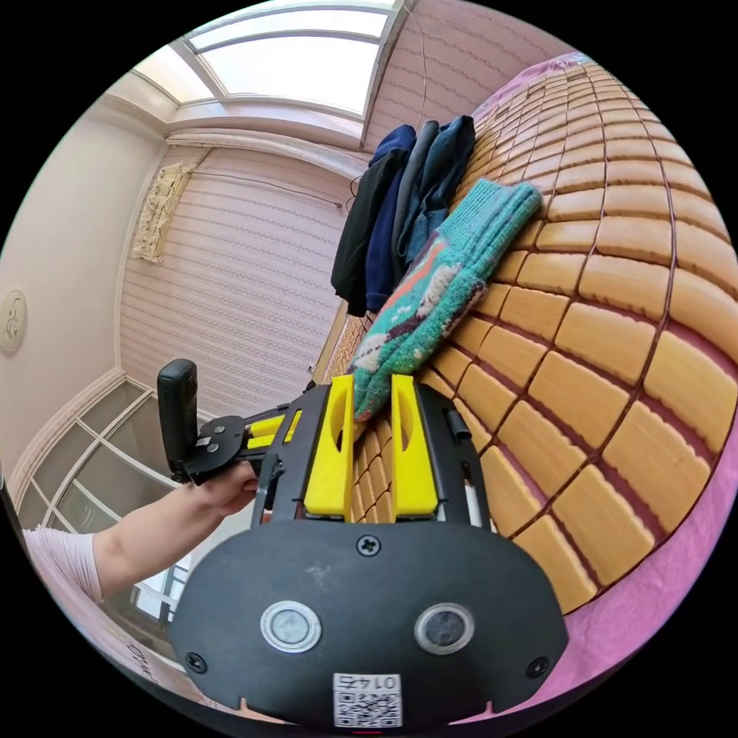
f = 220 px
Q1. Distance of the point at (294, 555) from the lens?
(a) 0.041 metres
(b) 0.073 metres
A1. a

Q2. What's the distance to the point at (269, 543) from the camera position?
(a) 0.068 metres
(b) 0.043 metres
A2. b

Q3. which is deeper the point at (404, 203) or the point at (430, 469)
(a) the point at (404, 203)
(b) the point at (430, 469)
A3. a

